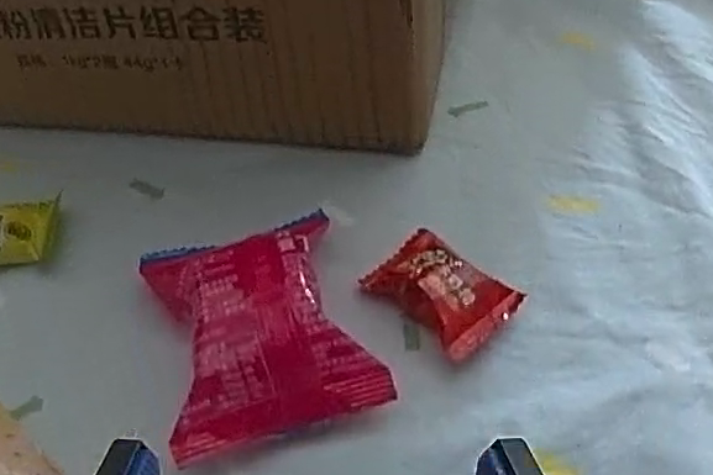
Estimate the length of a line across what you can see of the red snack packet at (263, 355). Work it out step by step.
Actual span: about 5.2 cm
Edge pixels: (229, 244), (287, 432)
Apparent span = sqrt((287 - 229)^2 + (432 - 244)^2) = 197 px
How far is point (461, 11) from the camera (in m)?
0.316
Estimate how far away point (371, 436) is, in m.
0.188
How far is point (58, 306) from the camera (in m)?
0.229
